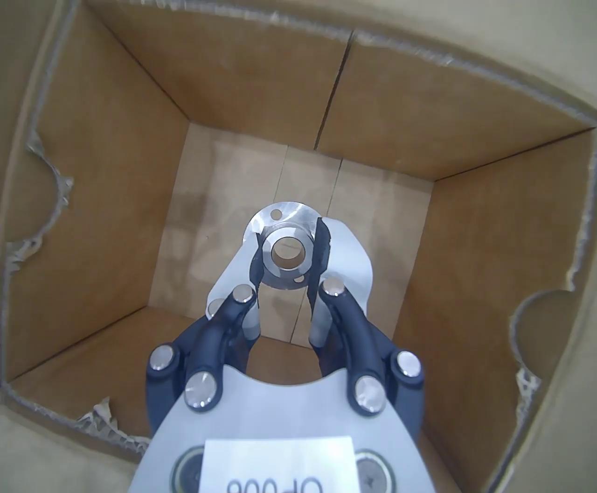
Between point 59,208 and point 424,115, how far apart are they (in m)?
0.24

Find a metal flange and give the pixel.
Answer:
(280,216)

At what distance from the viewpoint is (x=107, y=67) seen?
13.1 cm

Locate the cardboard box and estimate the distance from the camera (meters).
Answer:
(261, 93), 0.166 meters

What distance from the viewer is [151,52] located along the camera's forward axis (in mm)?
139

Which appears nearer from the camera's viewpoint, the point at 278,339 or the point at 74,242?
the point at 74,242

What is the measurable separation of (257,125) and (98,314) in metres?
0.22

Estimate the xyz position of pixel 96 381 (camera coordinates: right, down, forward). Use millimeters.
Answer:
(-129, 94, 138)

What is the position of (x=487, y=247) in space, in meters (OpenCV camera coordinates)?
(0.164, 0.007, 0.176)

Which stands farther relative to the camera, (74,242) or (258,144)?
(258,144)

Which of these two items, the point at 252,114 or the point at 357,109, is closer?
the point at 357,109

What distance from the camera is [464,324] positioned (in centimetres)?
18.0

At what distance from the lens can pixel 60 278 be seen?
13.9 centimetres

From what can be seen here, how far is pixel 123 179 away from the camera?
0.573 ft

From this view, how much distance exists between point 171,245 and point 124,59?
0.567ft

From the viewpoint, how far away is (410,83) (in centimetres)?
11.9

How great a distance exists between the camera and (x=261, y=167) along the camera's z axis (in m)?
0.25

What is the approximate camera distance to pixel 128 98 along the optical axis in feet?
0.51

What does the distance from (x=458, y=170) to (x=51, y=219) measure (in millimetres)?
322
